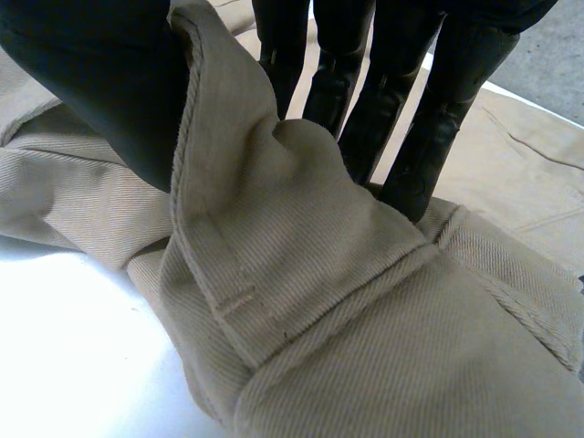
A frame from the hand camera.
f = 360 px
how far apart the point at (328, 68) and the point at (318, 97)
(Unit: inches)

0.4in

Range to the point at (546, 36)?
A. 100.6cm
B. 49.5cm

B

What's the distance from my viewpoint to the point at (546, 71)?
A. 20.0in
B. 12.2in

A

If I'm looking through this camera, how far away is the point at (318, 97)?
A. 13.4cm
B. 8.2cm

A

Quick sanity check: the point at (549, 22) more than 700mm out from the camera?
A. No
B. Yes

A

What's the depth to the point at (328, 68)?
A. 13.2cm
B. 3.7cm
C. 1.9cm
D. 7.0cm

A

